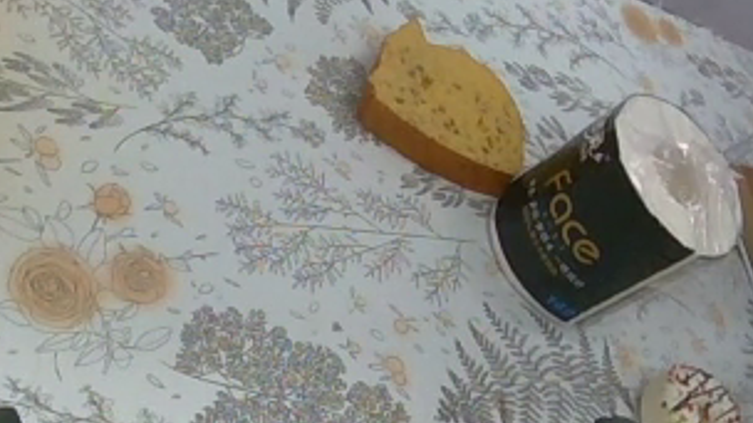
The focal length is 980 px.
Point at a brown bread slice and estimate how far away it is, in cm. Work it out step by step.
Location: (439, 107)
Endpoints: (377, 67), (522, 158)
Apparent size = √((522 − 377)² + (158 − 67)²) = 171 px
True size ≈ 10.5 cm
Depth = focal length × true size ÷ apparent size = 980 × 10.5 ÷ 171 = 60.2 cm
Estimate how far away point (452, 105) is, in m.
0.575
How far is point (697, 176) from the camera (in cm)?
53.2
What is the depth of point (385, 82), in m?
0.553
